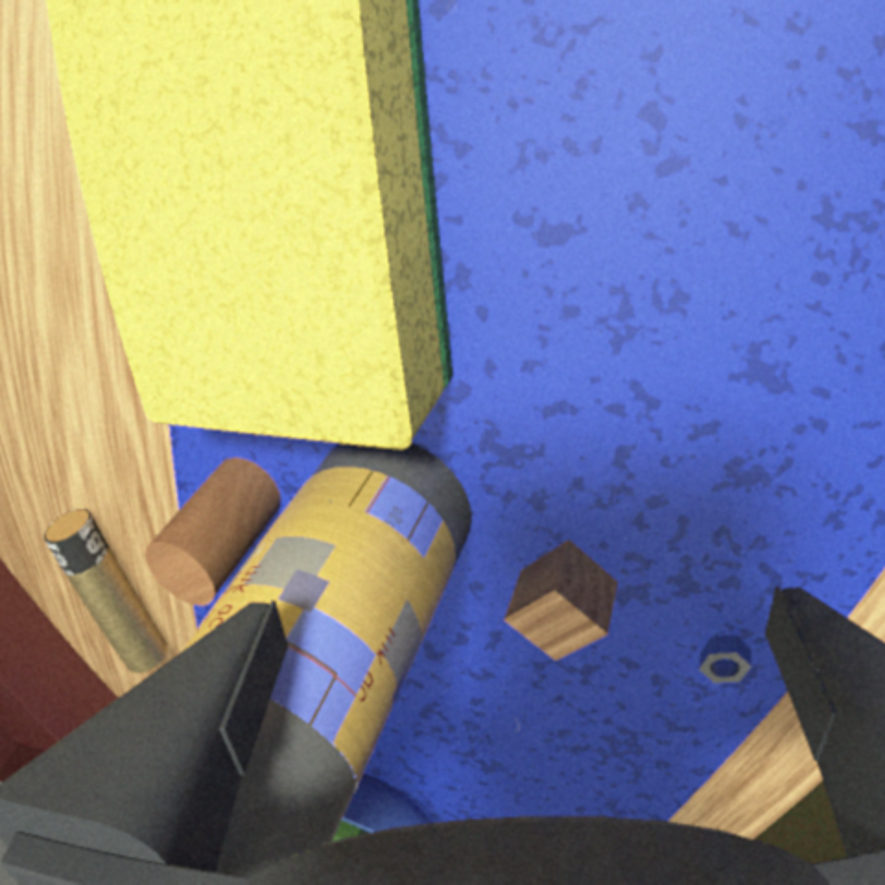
Which way and how far, horizontally and vertically, to line the fingers up with the nut? Round it.
Answer: 6 cm right, then 7 cm down
For alignment with the block @ (563, 601), is a left correction of the hand required?
Answer: no
I need to know whether the cylinder is less than 14 cm from the hand's fingertips.
Answer: yes
up or down, end-effector frame, gripper line to the sponge @ (264, 209), how far
Round it.
Answer: 6 cm up
